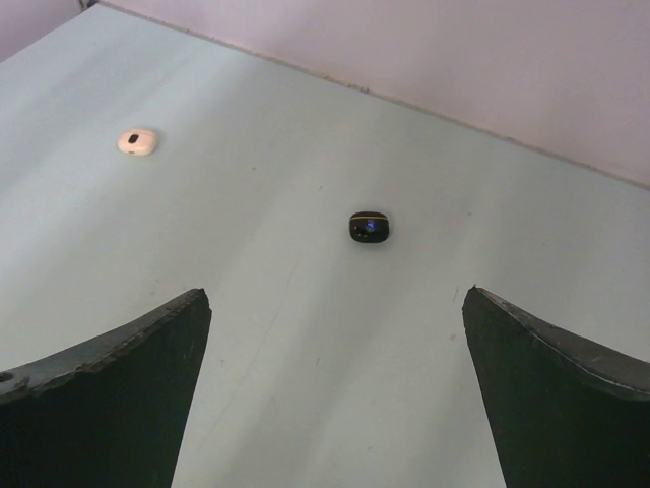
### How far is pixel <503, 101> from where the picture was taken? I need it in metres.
0.688 metres

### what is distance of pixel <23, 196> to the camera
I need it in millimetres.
608 millimetres

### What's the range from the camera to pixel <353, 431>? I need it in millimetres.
450 millimetres

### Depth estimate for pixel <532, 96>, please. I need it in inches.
26.0 inches

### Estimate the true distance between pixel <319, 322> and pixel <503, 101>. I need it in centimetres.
46.6 centimetres

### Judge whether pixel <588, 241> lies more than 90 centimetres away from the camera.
No

